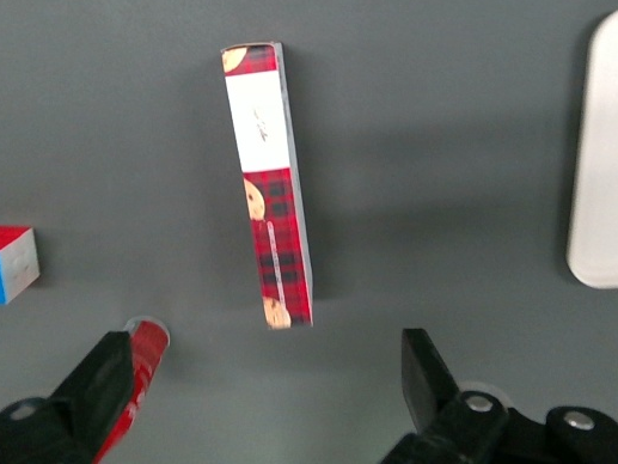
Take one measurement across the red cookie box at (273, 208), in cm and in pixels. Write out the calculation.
Real span ≈ 23.3 cm
Edges: (250, 43), (290, 326)
Span in the image = √((290 − 250)² + (326 − 43)²) = 286 px
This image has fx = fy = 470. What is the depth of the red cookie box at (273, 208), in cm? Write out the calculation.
Depth = focal length × real span / span in the image = 470 × 23.3 / 286 = 38.3 cm
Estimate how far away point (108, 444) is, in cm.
36.0
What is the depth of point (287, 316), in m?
0.394
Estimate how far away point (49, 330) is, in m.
0.491
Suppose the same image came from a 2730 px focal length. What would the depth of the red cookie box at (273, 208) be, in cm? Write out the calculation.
Depth = focal length × real span / span in the image = 2730 × 23.3 / 286 = 222.4 cm
